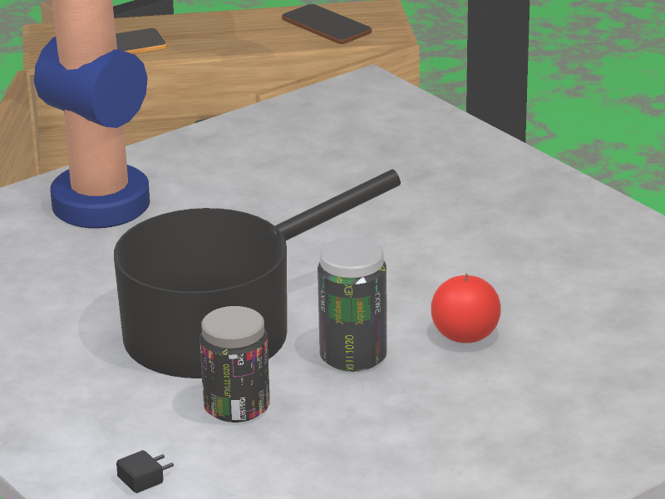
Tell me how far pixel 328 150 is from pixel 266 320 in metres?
0.55

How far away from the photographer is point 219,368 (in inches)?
88.60

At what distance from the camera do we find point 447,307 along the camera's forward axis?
2.38 m

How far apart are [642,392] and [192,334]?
51.0 cm

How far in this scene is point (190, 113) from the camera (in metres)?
3.61

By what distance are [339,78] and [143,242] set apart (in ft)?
2.29

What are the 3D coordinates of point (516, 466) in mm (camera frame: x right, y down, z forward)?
(196, 231, 2206)

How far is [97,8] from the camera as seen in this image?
2563 millimetres

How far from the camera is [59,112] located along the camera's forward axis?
3577mm

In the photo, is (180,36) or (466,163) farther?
(180,36)

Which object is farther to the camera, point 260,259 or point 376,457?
point 260,259

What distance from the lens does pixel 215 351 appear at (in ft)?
7.36

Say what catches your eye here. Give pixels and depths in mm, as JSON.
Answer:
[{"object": "charger", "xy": [141, 471], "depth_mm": 2172}]

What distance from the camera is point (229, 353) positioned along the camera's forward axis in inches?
88.15

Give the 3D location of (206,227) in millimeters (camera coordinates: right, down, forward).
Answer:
(-151, -26, 2492)

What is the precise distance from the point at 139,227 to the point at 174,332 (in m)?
0.17

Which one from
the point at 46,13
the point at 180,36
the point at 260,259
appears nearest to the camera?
the point at 260,259

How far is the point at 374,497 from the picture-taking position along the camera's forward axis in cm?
216.3
